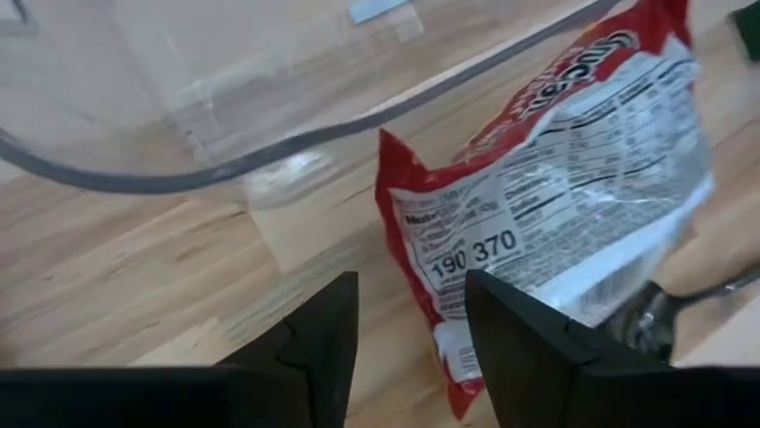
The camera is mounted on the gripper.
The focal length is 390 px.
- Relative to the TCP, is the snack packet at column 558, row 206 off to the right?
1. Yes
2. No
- 1
